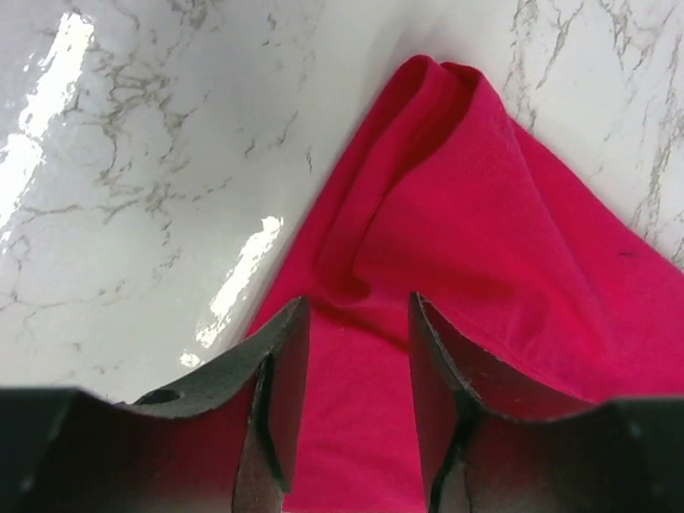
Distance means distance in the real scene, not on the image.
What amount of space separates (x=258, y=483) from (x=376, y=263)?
0.11m

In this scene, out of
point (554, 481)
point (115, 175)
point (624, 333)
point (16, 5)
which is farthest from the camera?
point (624, 333)

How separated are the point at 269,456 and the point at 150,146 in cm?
10.4

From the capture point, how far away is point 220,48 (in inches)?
5.59

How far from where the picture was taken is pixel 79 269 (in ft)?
0.52

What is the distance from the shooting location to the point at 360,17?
15.2 cm

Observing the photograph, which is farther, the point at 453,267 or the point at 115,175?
the point at 453,267

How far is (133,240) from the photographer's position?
0.523 feet

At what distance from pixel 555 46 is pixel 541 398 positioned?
0.16 metres

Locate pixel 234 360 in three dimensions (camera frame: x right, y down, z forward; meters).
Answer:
(-0.021, 0.021, 0.094)

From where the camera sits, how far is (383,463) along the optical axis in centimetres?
25.9

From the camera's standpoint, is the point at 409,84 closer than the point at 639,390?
Yes

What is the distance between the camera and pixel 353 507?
26.3 centimetres

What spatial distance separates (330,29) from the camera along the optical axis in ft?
0.49

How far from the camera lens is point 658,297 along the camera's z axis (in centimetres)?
27.1

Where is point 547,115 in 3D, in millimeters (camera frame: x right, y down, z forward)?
(88, -61, 196)

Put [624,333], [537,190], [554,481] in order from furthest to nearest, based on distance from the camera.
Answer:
[624,333] > [537,190] > [554,481]

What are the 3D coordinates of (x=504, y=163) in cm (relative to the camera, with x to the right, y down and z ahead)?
(5.8, -3.4, 16.6)

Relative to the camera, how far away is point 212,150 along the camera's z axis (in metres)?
0.15

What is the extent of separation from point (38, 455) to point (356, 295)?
149 mm

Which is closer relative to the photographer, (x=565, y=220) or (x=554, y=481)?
(x=554, y=481)

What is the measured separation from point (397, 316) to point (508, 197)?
0.07 meters

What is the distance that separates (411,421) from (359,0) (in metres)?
0.20
